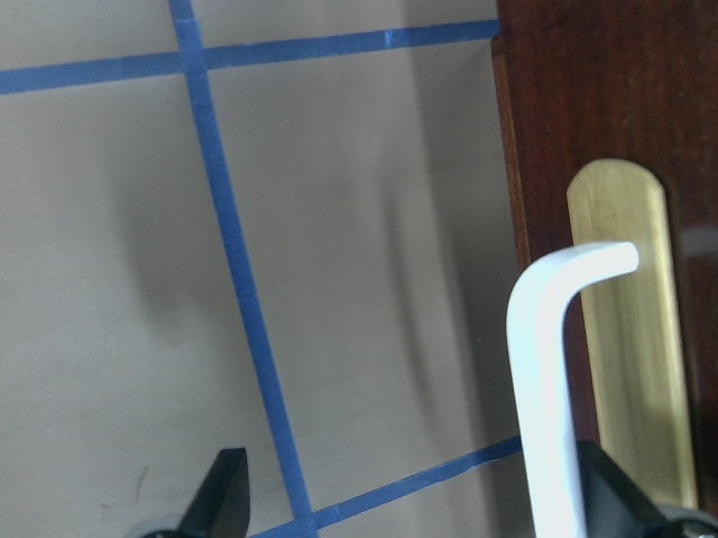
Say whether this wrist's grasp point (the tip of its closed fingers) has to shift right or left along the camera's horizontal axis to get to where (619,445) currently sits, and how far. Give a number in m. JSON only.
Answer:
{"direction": "right", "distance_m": 0.067}

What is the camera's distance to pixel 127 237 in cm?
23.7

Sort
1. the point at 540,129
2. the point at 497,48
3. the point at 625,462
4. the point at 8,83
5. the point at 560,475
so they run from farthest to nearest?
the point at 497,48 → the point at 8,83 → the point at 540,129 → the point at 625,462 → the point at 560,475

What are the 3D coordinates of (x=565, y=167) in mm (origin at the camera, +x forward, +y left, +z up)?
(175, -69, 35)

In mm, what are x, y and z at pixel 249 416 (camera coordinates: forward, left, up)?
(259, 56, -73)

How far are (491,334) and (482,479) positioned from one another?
85mm

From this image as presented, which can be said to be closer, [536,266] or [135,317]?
[536,266]

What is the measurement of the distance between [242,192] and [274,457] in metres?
0.14

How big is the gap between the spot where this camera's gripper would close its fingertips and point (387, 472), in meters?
0.14

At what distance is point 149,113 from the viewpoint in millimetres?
237

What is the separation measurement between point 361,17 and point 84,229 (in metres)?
0.17

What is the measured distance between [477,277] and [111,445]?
0.670 feet

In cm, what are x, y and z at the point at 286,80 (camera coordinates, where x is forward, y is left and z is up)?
(25.5, 3.7, 9.4)

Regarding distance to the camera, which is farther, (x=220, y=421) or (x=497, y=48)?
(x=497, y=48)

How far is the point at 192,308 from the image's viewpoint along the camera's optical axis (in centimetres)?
24.8

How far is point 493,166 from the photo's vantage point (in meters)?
0.29

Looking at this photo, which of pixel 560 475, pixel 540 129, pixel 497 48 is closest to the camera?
pixel 560 475

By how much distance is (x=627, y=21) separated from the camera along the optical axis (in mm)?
148

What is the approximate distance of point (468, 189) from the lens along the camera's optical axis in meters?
0.29

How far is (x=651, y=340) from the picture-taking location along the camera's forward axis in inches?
5.71

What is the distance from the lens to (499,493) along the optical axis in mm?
309

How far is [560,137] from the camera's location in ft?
0.58

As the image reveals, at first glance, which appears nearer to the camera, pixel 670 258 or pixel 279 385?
pixel 670 258

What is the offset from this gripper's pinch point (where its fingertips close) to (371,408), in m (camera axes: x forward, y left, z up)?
(0.119, 0.007, -0.016)

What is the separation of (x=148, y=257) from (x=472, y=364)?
0.18 meters

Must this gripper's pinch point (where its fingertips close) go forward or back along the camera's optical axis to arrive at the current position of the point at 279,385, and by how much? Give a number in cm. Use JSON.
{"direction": "forward", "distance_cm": 10.3}

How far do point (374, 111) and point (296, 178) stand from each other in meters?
0.05
